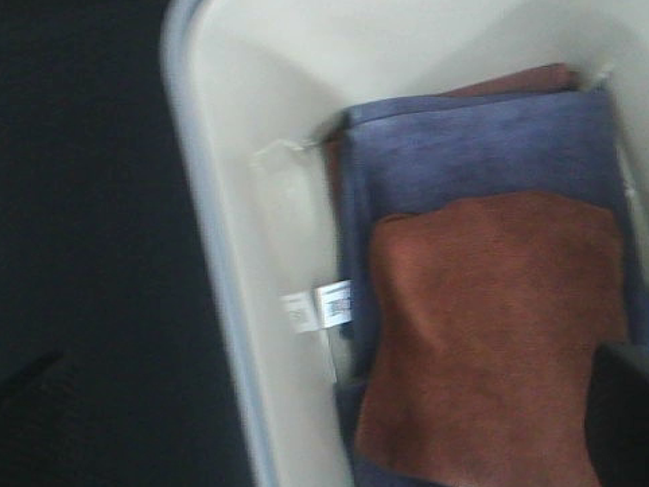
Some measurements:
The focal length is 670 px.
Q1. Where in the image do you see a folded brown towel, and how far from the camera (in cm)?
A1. (496, 339), 33.8cm

